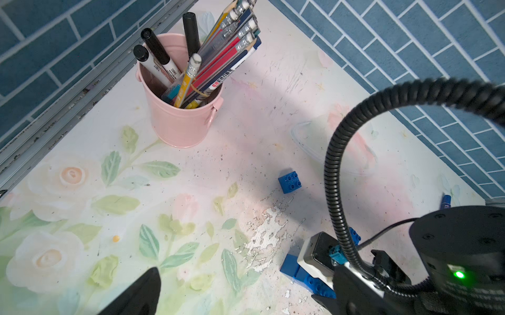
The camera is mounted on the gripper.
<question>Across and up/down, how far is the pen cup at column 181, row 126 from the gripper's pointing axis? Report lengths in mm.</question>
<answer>Left: 84 millimeters; up: 31 millimeters</answer>
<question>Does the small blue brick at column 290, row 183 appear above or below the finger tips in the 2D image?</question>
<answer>Above</answer>
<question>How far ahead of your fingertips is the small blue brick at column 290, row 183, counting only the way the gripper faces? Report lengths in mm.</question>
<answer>Approx. 226 millimeters</answer>
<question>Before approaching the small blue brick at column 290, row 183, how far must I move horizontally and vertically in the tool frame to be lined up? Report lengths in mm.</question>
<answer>Right: 82 millimeters; down: 88 millimeters</answer>
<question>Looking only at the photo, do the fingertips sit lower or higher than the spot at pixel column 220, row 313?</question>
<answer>Higher</answer>
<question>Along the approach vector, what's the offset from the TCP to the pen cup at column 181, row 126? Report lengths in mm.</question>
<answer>Approx. 163 millimeters</answer>
